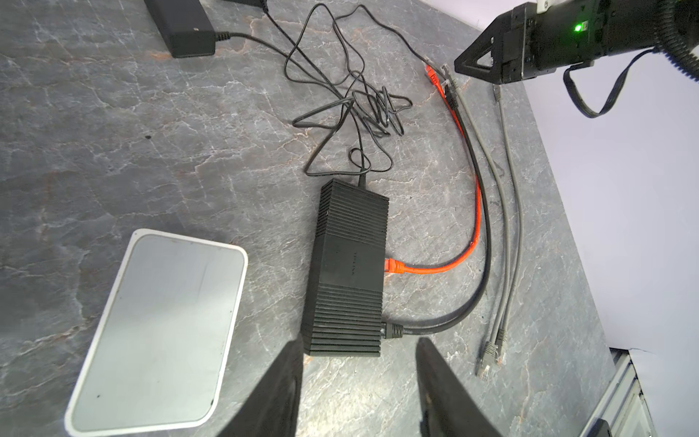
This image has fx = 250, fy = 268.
Pulling the flat white box at pixel [158, 332] toward the side edge of the photo it's closest to: right or left?
Options: right | left
=> left
Would the part of the flat white box at pixel [158, 332] be in the half of this photo touching the neighbouring image if the neighbour went on the right?
Options: no | yes
=> no
